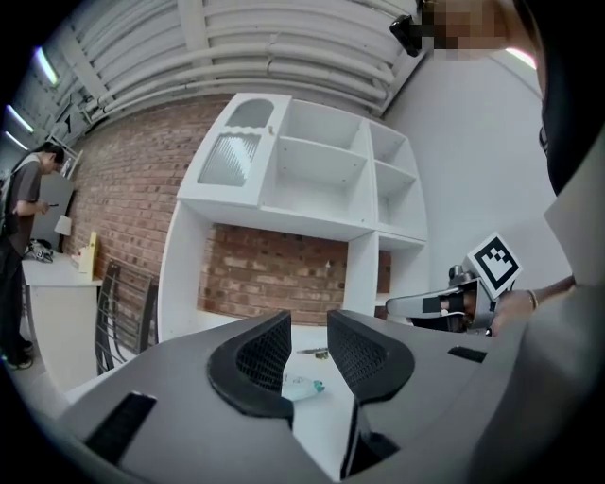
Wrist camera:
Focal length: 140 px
The camera is separated from point <308, 246> by 76.0 centimeters.
Taking depth into account, point <308, 246> and point <381, 278> are 45.5 centimeters apart.
In this photo, of point <200, 244> and point <298, 189>, the more distant one is point <298, 189>.
